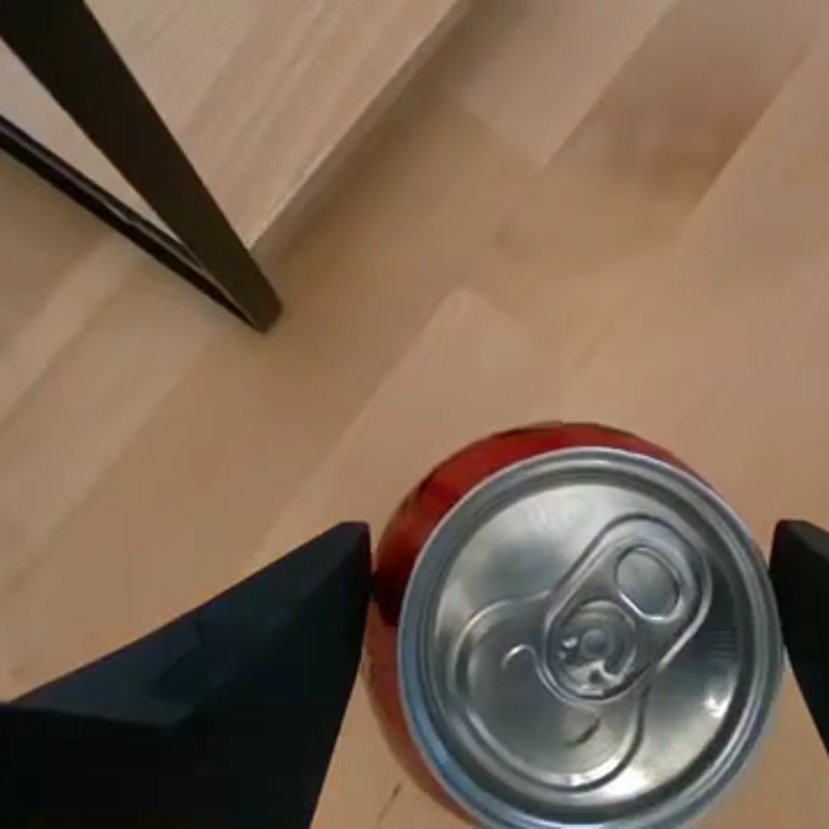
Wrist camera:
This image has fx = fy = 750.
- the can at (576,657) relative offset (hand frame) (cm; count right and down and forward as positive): (+0.1, +0.7, -1.5)
